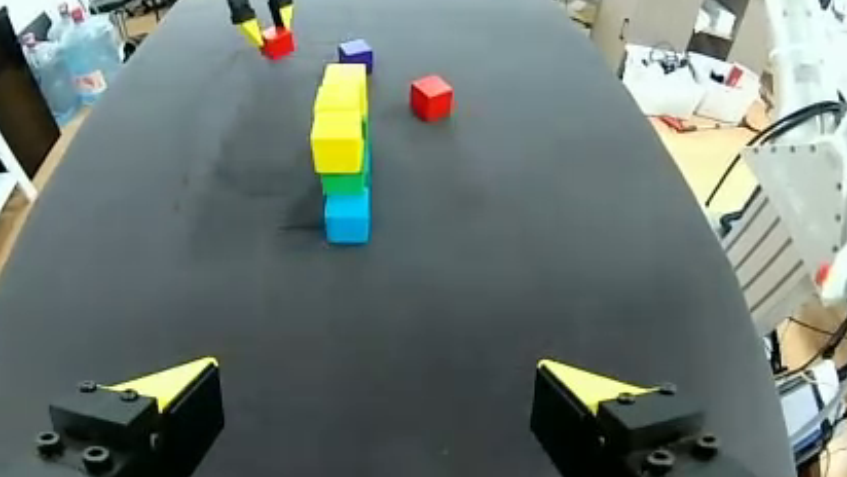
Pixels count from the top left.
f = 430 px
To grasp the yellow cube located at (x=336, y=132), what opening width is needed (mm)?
33 millimetres
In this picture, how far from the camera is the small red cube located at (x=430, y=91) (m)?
0.410 metres
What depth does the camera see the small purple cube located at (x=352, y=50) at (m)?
0.463 metres
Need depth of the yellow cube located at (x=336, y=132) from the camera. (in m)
0.276 metres
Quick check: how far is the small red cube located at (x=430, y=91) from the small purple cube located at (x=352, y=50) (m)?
0.114 metres
